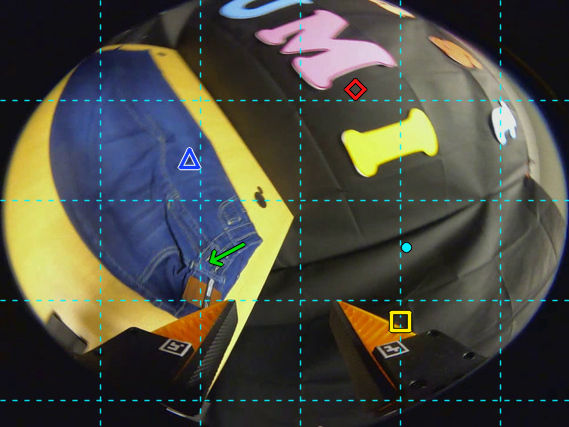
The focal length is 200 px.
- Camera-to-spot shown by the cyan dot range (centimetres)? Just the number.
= 57.4
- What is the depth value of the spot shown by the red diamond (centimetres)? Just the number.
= 37.3
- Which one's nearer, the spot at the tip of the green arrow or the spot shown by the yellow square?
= spot at the tip of the green arrow
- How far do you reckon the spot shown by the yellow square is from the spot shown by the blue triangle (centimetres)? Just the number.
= 75.0
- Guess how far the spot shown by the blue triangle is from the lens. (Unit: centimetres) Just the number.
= 33.4
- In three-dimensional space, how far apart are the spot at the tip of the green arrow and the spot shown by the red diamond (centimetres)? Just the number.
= 56.5
